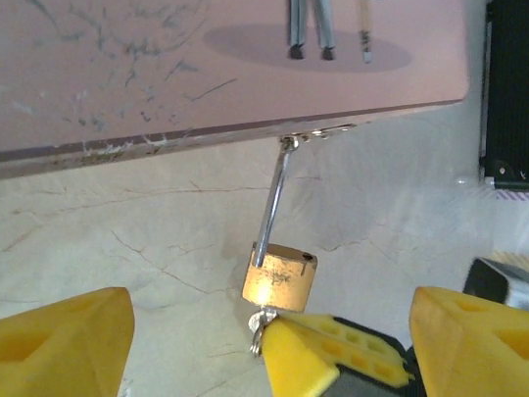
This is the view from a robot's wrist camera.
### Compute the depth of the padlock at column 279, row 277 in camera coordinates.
Approximately 0.170 metres

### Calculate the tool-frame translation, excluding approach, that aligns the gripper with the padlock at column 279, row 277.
Right: 0.004 metres, down: 0.048 metres

